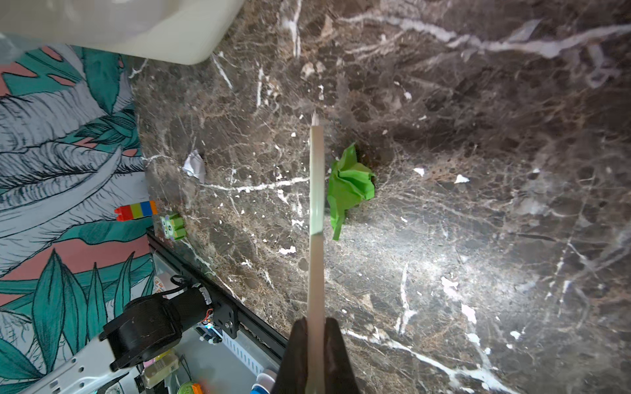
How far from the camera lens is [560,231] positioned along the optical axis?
0.135 m

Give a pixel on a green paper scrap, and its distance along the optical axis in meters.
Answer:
(350, 184), 0.198 meters

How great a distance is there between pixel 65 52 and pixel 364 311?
705 millimetres

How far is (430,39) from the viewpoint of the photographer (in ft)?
0.502

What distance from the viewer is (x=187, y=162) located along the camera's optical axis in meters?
0.344

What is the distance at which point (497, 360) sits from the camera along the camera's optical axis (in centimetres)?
17.0

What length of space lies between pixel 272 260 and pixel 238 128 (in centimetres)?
17.5

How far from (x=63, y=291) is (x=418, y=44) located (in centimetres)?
80.4

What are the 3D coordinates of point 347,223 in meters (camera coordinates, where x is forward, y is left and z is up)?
(0.226, -0.034, -0.018)

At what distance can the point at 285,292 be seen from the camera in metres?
0.307

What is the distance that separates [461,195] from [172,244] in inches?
23.06

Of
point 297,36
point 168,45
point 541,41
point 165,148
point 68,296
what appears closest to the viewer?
point 541,41

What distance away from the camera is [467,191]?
0.520ft

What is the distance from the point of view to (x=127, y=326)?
0.338 m

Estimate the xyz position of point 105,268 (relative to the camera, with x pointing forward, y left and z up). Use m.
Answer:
(0.569, 0.535, -0.152)

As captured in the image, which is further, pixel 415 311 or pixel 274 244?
pixel 274 244

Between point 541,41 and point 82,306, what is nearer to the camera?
point 541,41

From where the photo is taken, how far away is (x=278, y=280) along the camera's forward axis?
31.2 centimetres
